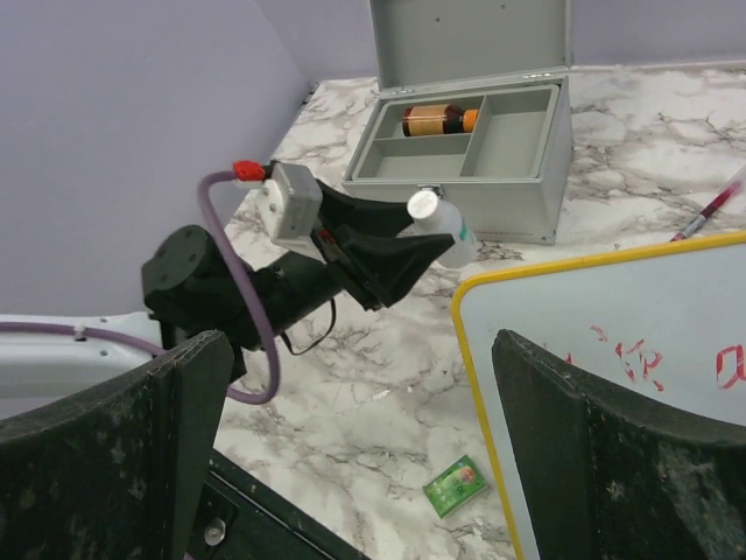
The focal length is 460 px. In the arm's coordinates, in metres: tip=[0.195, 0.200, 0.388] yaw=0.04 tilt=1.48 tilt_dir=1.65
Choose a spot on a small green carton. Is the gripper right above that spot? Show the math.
Small green carton: pixel (462, 481)
Spot straight below the gripper: (534, 507)
Gap right in the image: about -0.062 m
Gap up in the image: about 0.027 m
Image right, in the arm's axes = (cos(yaw), sin(yaw)) = (cos(0.04), sin(0.04)) = (0.999, 0.040)
Image up, in the arm's axes = (-sin(yaw), cos(yaw)) = (-0.040, 0.999)
Move = gap right * image right + gap up * image up = -0.062 * (0.999, 0.040) + 0.027 * (-0.040, 0.999) = (-0.063, 0.024) m
Target = tip + move = (0.195, 0.200) + (-0.063, 0.024) = (0.132, 0.224) m
Length of the move = sqrt((-0.063)^2 + 0.024^2) = 0.067 m
Lined up (within 0.02 m)? 0.067 >= 0.02, so no
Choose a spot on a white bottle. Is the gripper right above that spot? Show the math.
White bottle: pixel (434, 215)
Spot straight below the gripper: (534, 507)
Gap right in the image: about -0.014 m
Gap up in the image: about 0.206 m
Image right, in the arm's axes = (cos(yaw), sin(yaw)) = (cos(0.04), sin(0.04)) = (0.999, 0.040)
Image up, in the arm's axes = (-sin(yaw), cos(yaw)) = (-0.040, 0.999)
Move = gap right * image right + gap up * image up = -0.014 * (0.999, 0.040) + 0.206 * (-0.040, 0.999) = (-0.022, 0.205) m
Target = tip + move = (0.195, 0.200) + (-0.022, 0.205) = (0.173, 0.405) m
Length of the move = sqrt((-0.022)^2 + 0.205^2) = 0.206 m
Lined up (within 0.02 m)? 0.206 >= 0.02, so no
